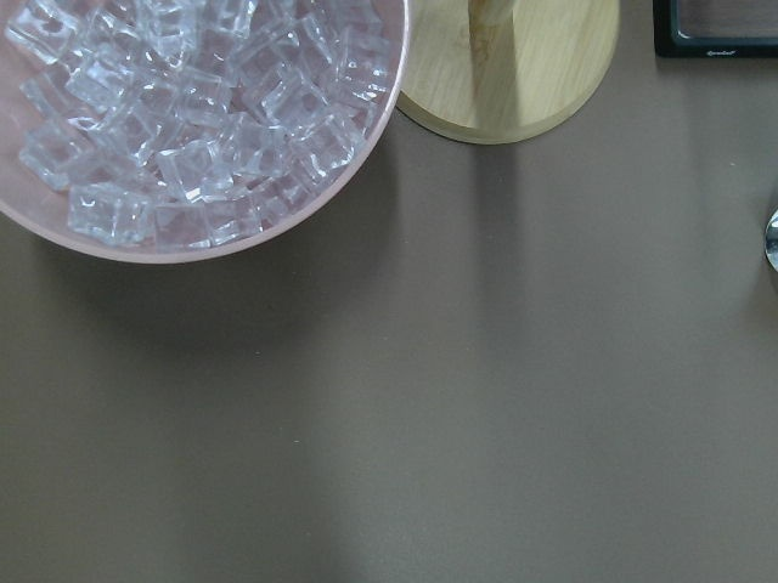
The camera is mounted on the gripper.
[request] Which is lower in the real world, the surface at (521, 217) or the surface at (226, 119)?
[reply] the surface at (521, 217)
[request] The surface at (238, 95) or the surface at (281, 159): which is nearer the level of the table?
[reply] the surface at (238, 95)
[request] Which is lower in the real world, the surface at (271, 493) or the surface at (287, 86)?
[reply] the surface at (271, 493)
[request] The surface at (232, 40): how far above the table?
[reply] 4.9 centimetres
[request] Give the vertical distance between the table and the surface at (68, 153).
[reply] 6.0 centimetres
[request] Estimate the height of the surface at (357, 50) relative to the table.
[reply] 6.8 centimetres
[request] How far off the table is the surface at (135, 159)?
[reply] 5.1 centimetres
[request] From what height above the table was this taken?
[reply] 32.1 centimetres
